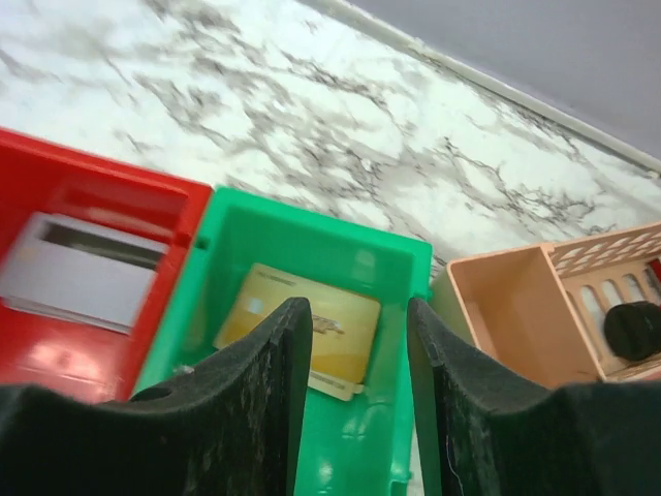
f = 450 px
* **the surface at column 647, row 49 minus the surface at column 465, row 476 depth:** 30.5cm
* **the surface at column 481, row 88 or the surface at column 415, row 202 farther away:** the surface at column 481, row 88
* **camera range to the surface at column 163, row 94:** 35.9cm
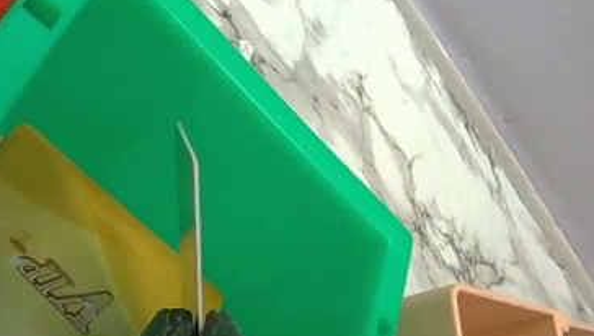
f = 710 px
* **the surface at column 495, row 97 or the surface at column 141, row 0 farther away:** the surface at column 495, row 97
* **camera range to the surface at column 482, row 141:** 45.7cm
